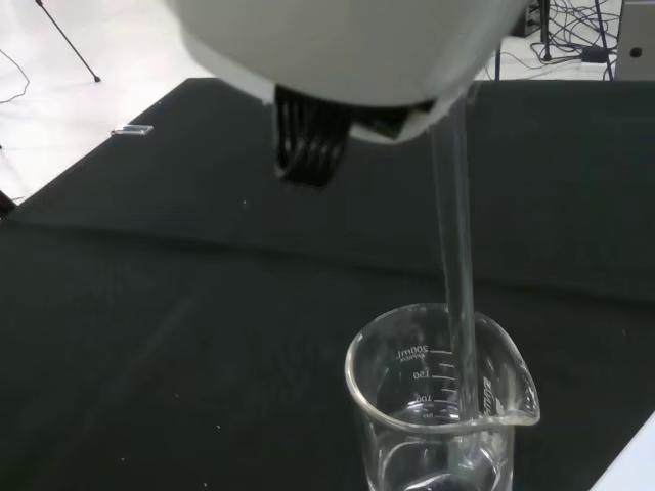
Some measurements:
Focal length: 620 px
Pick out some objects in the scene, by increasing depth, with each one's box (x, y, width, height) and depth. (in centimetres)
- clear glass beaker: [345, 304, 194, 187]; 28.4 cm
- small clear plastic piece: [112, 125, 42, 11]; 71.8 cm
- black power adapter: [581, 46, 28, 18]; 248.4 cm

